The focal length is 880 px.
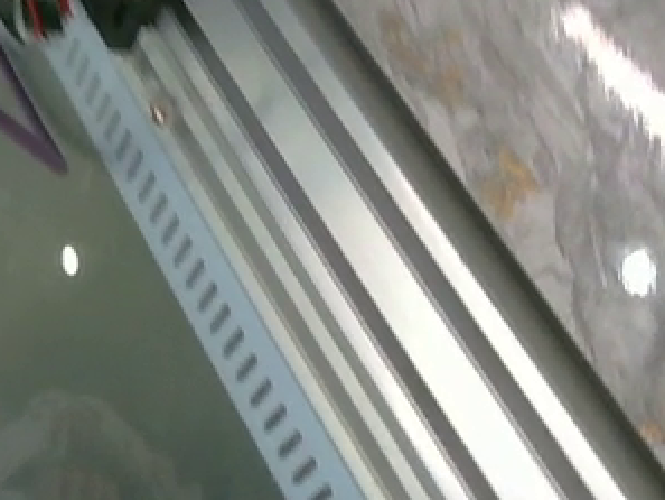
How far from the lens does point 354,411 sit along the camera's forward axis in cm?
28.9

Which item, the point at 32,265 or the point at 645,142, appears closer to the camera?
the point at 645,142

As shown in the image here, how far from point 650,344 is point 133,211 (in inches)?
9.09

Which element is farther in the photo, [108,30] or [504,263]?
[108,30]

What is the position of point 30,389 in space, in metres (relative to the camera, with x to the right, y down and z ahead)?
(-0.160, 0.073, 0.477)

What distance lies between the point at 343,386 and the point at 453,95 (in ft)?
0.35

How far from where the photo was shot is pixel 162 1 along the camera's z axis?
0.33 meters

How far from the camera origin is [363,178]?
270mm

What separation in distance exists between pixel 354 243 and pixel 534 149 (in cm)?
7.4

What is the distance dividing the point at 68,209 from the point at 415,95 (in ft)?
0.73

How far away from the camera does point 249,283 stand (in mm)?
319

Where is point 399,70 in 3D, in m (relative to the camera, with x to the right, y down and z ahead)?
(0.020, -0.052, 0.253)

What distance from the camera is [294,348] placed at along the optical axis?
307 mm

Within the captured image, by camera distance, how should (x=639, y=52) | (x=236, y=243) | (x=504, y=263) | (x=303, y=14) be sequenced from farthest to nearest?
(x=236, y=243) → (x=303, y=14) → (x=504, y=263) → (x=639, y=52)

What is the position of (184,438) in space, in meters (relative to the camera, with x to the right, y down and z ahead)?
(-0.061, 0.078, 0.373)

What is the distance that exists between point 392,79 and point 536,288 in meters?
0.07

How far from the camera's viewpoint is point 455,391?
255mm

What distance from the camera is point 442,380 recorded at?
25.8 cm

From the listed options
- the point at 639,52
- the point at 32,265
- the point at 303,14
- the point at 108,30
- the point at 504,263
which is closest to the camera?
the point at 639,52

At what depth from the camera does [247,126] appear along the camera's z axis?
31.0 cm

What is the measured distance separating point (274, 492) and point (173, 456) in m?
0.07

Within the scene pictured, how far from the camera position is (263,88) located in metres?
0.30

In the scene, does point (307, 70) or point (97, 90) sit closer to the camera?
point (307, 70)
